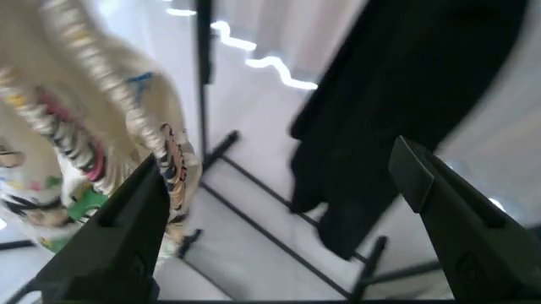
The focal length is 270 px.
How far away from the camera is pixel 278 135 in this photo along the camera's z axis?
1209mm

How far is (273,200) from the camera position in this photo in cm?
106.0

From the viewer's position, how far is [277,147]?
1.18m

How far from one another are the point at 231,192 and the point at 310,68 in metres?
0.68

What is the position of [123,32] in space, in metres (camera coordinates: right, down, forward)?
(-0.698, -0.573, 1.293)

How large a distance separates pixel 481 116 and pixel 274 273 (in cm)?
89.9

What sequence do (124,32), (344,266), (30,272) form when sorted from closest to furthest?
(30,272) < (344,266) < (124,32)

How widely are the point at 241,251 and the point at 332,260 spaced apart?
1.104ft

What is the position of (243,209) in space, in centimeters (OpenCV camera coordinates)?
(-9.4, 21.7, 102.3)

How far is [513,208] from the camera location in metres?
1.10

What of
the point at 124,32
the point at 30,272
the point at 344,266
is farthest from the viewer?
the point at 124,32

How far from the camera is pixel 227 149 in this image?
1131mm

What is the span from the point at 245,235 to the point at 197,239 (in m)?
0.17

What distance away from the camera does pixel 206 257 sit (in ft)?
2.99

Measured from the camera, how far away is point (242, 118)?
1.22 m

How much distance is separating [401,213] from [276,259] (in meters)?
0.59

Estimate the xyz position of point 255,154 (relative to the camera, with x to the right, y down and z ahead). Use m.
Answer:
(-0.055, 0.015, 1.142)

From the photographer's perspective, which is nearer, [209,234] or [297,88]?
[209,234]

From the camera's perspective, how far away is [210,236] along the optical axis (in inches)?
37.31

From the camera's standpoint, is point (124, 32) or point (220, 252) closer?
point (220, 252)

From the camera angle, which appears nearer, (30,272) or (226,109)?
(30,272)

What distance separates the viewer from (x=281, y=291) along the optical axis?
2.957 feet

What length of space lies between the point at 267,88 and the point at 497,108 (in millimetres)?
886
